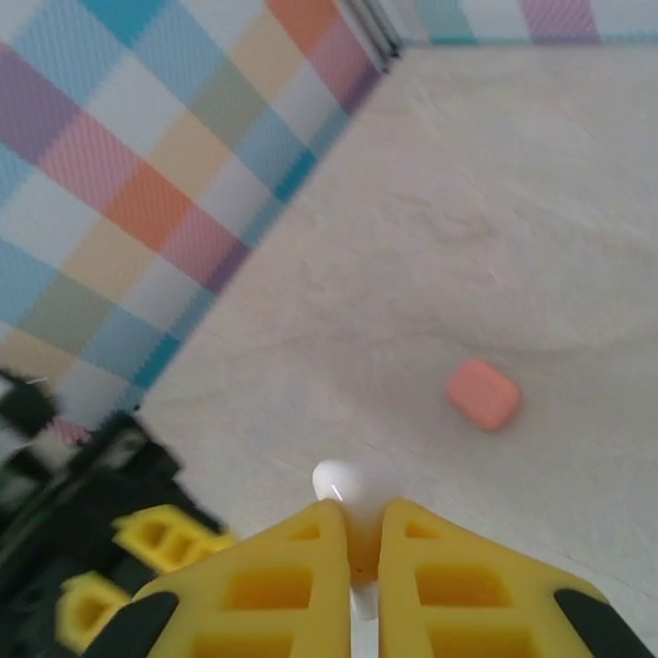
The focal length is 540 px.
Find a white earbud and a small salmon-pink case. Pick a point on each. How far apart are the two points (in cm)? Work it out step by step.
White earbud: pixel (339, 483), depth ≈ 9.4 cm
Small salmon-pink case: pixel (483, 394), depth ≈ 42.5 cm
Offset across the image ≈ 10.6 cm
Depth offset = 42.5 - 9.4 = 33.1 cm
Distance = sqrt(offset across the image^2 + depth offset^2) = sqrt(10.6^2 + 33.1^2) = 34.8 cm
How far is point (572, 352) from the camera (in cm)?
42.2
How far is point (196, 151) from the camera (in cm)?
71.7
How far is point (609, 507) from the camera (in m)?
0.357
